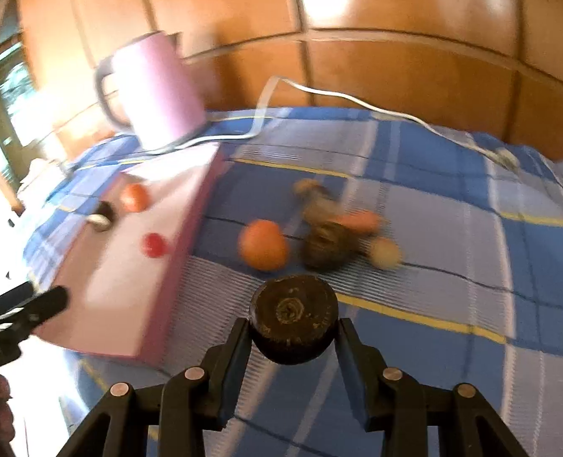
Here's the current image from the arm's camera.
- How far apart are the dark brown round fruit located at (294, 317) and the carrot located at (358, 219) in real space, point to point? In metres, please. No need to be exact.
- 0.13 metres
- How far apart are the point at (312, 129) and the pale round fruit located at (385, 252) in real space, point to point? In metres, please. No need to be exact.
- 0.27 metres
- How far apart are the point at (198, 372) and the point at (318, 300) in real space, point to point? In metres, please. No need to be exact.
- 0.06 metres
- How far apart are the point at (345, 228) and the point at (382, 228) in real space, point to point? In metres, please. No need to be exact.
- 0.05 metres
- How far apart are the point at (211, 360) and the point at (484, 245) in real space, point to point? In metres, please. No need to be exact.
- 0.24 metres
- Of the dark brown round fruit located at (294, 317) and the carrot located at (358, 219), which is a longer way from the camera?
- the carrot
